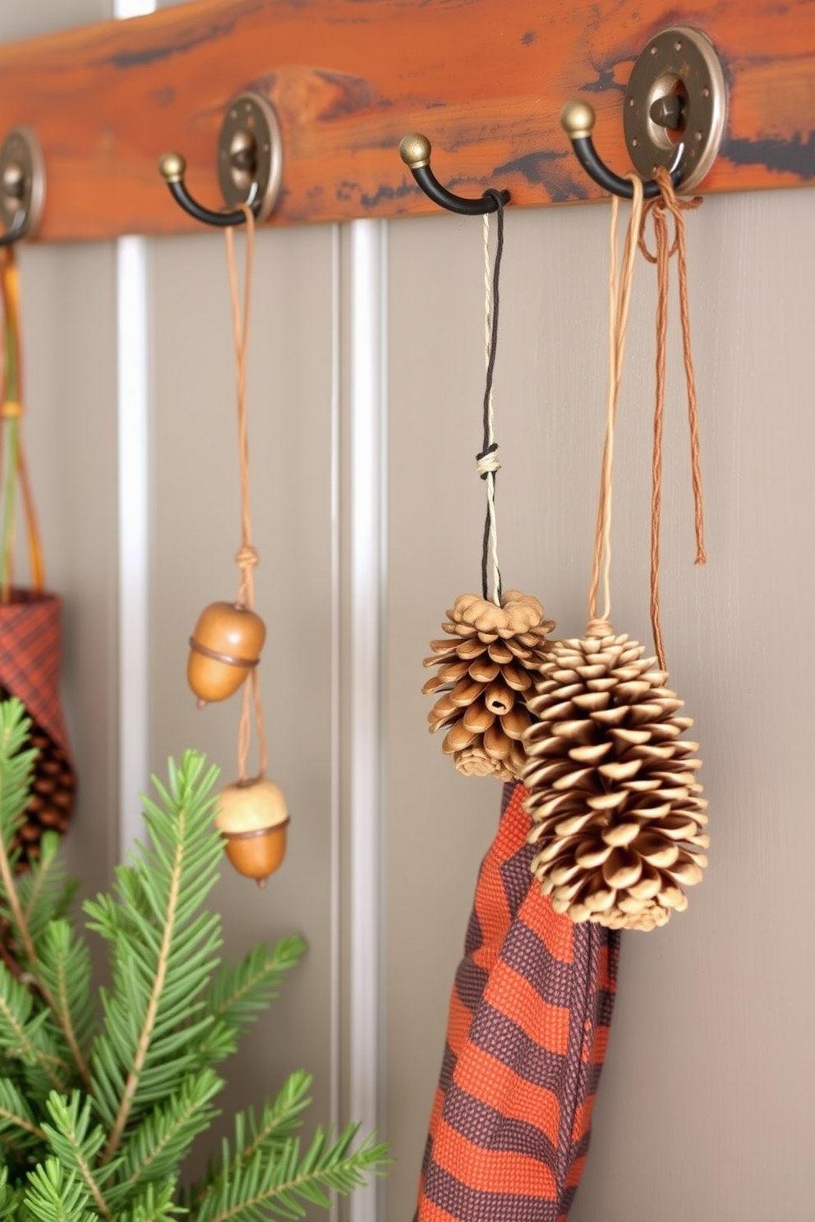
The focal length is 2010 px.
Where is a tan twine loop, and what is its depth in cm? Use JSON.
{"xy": [243, 453], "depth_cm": 64.8}
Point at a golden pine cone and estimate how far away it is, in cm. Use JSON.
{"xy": [611, 785], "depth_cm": 52.2}
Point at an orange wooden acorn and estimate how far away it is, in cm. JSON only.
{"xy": [223, 650], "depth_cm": 62.5}
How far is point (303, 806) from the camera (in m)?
0.678
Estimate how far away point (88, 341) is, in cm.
73.9
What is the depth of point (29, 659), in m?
0.718
